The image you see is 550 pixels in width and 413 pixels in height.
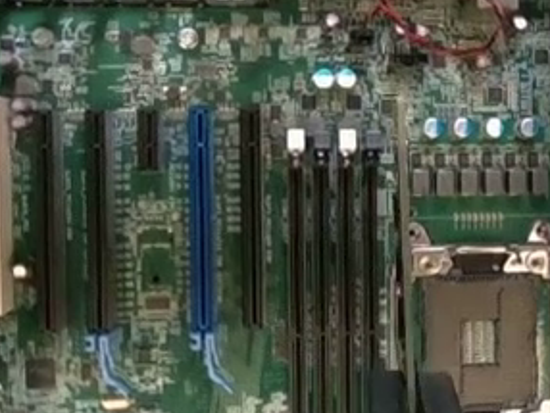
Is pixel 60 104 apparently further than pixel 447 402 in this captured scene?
Yes

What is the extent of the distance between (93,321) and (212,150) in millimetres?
84

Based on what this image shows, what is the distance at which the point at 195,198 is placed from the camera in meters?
0.31

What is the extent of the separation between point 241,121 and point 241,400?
11.8 cm

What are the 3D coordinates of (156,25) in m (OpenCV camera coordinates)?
(-0.049, -0.075, 0.319)

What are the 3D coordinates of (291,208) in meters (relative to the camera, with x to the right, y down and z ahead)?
(0.007, 0.001, 0.319)

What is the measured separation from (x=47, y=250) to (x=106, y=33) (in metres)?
0.09

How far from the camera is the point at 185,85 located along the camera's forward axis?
320 millimetres

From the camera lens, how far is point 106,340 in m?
0.31

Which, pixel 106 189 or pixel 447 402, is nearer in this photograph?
pixel 447 402

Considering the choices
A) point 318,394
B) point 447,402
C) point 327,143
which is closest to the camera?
point 447,402

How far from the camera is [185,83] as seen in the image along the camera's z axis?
32.0 centimetres

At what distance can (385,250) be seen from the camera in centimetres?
32.2

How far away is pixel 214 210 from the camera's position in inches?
12.59

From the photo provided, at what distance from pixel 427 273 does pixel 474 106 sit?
0.245 ft

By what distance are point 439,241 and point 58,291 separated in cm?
15.9

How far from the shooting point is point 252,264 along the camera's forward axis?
0.32 m

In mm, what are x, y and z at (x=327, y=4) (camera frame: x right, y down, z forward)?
(23, -86, 318)

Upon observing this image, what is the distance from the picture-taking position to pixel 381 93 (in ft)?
1.05

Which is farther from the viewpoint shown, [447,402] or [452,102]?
[452,102]

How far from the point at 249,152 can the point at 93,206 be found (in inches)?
2.64

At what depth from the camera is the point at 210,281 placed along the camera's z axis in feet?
1.03

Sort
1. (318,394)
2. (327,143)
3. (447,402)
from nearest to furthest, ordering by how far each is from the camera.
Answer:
(447,402) < (327,143) < (318,394)
